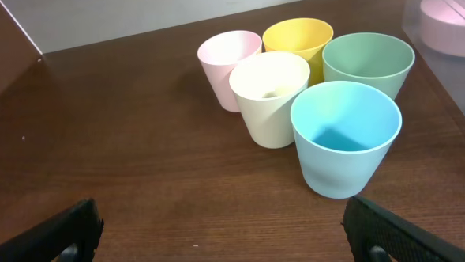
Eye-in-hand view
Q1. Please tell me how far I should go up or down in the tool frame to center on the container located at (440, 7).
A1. up by 6.0 centimetres

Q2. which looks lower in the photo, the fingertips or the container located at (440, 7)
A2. the fingertips

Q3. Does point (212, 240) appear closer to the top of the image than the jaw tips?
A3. no

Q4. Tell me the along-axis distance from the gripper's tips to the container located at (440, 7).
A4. 24.7 centimetres

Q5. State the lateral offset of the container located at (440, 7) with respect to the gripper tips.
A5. right by 24.6 centimetres

